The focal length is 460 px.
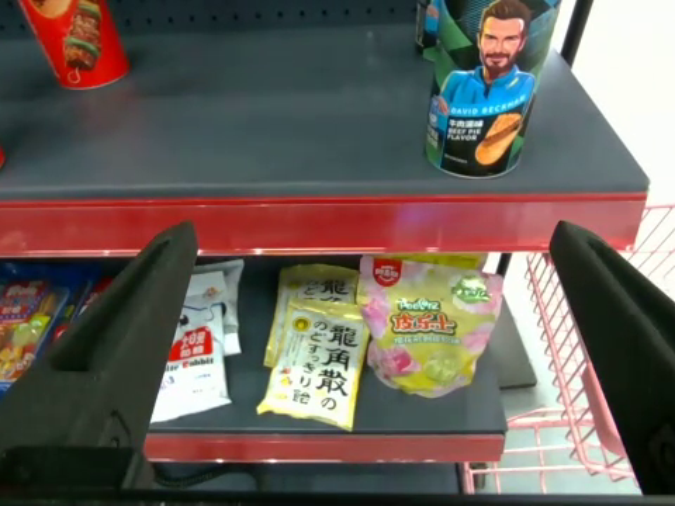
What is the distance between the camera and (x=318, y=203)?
304 mm

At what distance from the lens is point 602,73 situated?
2.067m

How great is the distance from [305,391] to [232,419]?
11.0 cm

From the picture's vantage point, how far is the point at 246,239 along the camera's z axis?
1.031 feet

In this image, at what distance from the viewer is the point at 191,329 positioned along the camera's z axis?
700mm

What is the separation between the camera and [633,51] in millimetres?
2163

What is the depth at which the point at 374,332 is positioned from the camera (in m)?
0.629

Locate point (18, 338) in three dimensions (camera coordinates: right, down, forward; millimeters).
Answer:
(-500, 134, 718)

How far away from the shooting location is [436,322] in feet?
1.985

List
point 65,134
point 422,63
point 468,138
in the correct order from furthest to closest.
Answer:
point 422,63 > point 65,134 > point 468,138

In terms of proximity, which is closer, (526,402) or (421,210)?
(421,210)

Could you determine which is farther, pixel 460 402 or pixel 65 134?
pixel 460 402

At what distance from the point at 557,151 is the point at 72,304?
2.473 ft

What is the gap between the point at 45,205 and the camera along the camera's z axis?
31.1cm

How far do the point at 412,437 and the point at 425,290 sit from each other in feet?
0.721

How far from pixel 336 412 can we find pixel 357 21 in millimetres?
502

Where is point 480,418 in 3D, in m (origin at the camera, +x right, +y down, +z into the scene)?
(0.205, 0.238, 0.665)

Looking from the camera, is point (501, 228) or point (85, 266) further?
point (85, 266)

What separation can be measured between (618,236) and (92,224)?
36.5 centimetres

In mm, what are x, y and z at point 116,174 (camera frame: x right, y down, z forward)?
(-156, -55, 323)

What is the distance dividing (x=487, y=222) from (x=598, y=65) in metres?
2.270

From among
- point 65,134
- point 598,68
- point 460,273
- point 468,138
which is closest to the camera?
point 468,138

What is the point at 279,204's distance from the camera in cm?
30.5
